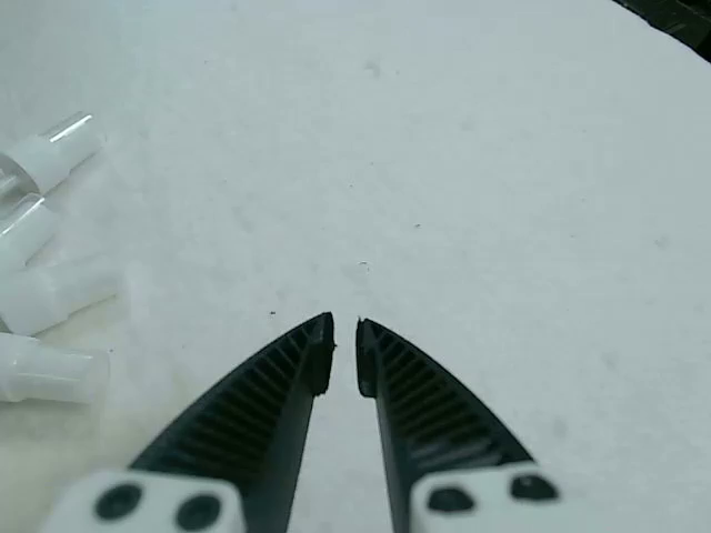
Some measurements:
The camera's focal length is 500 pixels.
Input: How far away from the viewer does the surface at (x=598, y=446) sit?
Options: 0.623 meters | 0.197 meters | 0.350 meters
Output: 0.197 meters
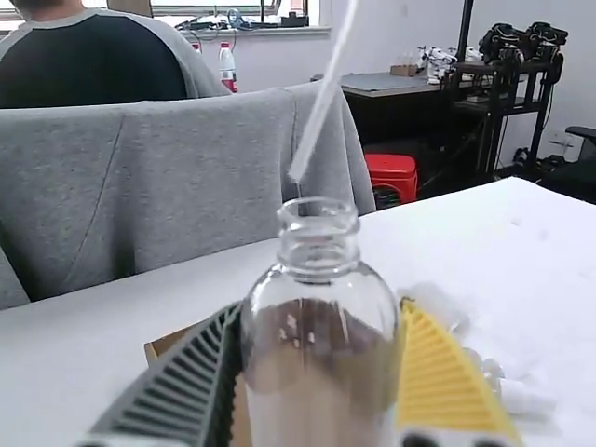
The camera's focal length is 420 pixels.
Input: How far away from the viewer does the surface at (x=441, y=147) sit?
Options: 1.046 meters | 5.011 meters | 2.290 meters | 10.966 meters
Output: 2.290 meters
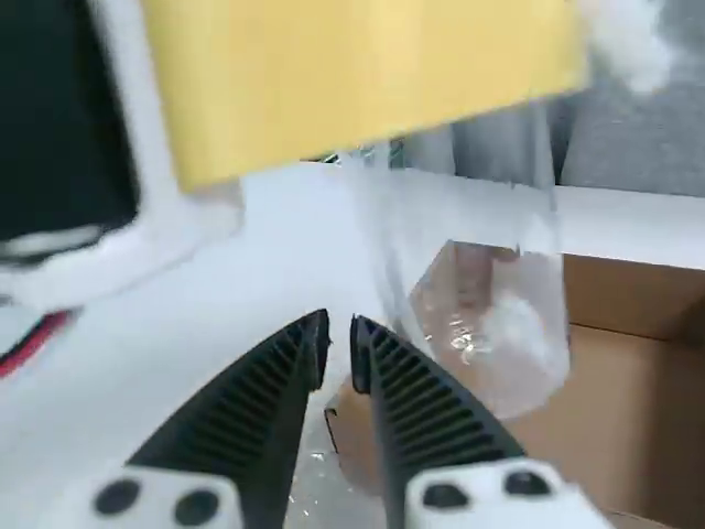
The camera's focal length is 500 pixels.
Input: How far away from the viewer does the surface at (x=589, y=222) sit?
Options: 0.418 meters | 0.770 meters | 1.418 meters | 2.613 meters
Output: 0.418 meters
